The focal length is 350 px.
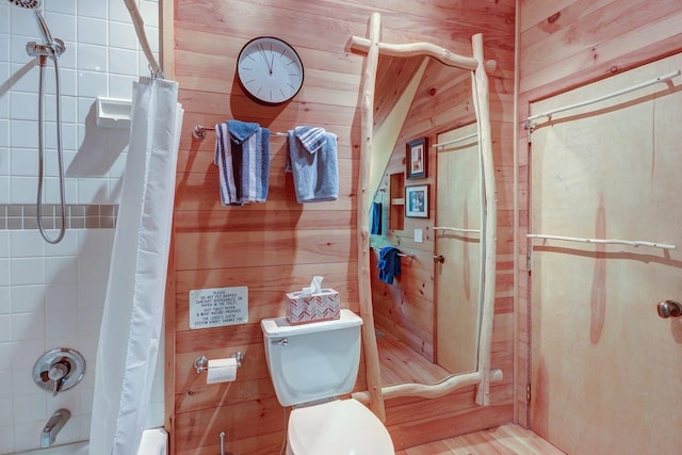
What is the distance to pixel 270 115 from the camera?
1.61 meters

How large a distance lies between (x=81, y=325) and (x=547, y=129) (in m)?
2.35

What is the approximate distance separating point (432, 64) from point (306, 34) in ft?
2.22

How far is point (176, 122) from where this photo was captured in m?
1.13

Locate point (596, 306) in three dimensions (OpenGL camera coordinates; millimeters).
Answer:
(1170, -362, -1612)

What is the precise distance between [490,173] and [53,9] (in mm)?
2085

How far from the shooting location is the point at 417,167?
1795 mm

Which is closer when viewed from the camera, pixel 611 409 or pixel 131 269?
pixel 131 269

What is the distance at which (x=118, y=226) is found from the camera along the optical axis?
1053 mm

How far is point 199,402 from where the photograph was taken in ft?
5.02

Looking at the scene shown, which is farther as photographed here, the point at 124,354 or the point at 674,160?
the point at 674,160

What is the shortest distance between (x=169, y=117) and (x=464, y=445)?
204cm

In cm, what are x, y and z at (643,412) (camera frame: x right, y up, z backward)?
(123, -76, -143)

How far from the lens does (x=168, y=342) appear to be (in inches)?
58.6

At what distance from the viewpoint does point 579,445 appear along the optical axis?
169 centimetres

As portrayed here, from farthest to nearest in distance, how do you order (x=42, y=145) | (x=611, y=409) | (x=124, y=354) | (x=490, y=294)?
(x=490, y=294), (x=611, y=409), (x=42, y=145), (x=124, y=354)

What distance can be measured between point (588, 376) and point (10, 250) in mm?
2516

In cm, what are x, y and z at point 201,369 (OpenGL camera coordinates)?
(-59, -60, -150)

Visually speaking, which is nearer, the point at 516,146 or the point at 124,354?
the point at 124,354

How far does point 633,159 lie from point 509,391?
4.54 feet

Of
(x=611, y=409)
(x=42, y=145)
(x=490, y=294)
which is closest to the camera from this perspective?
(x=42, y=145)

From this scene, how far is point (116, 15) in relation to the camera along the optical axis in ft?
4.64

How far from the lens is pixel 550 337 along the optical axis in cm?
185
